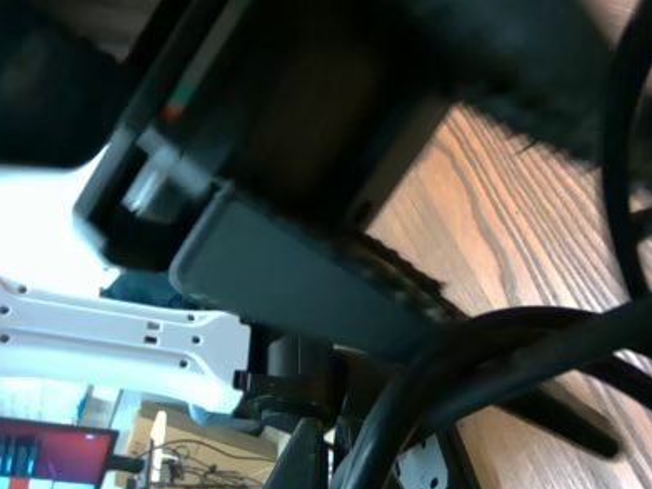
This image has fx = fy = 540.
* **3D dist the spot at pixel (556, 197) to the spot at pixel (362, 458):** 34.3 cm.
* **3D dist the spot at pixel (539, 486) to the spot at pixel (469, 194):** 23.9 cm.
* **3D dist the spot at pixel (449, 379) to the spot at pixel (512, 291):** 33.1 cm.
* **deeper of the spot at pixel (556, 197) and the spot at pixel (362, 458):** The spot at pixel (556, 197).
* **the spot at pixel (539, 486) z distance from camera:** 32.4 cm.
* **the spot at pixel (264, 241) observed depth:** 8.7 cm.
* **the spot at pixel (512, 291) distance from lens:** 38.7 cm.
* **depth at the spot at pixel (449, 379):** 7.8 cm.
